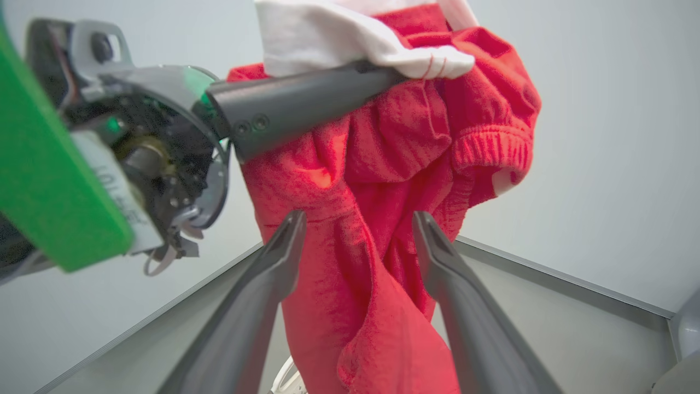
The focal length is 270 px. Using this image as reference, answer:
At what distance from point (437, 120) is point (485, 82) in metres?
0.026

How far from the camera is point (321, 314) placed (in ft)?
0.469

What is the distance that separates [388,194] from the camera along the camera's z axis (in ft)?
0.483

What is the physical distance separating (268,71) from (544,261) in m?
0.750

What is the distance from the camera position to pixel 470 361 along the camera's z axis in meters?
0.061

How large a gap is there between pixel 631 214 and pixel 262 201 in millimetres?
692

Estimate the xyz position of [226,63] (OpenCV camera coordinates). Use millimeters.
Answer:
(-250, -271, 540)

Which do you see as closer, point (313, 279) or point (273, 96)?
point (273, 96)

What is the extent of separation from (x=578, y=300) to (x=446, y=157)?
0.766 meters

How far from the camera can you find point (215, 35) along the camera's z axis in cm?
51.0

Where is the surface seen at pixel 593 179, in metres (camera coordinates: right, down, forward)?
(0.475, -0.034, 0.510)

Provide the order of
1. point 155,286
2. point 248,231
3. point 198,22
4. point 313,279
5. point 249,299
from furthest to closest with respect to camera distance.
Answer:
1. point 248,231
2. point 155,286
3. point 198,22
4. point 313,279
5. point 249,299

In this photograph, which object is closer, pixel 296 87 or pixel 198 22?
pixel 296 87

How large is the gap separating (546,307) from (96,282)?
0.952 metres

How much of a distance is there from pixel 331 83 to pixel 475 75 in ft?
0.212

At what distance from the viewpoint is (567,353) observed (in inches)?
21.08

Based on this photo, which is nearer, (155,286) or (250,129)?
(250,129)

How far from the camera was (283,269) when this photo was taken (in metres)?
0.085

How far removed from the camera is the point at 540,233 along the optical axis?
2.006ft

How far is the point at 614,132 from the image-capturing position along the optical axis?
463 millimetres

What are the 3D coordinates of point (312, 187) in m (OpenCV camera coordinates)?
(-0.015, -0.004, 0.111)

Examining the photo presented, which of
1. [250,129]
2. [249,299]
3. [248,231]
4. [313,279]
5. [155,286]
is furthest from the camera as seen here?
[248,231]

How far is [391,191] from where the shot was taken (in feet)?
0.481
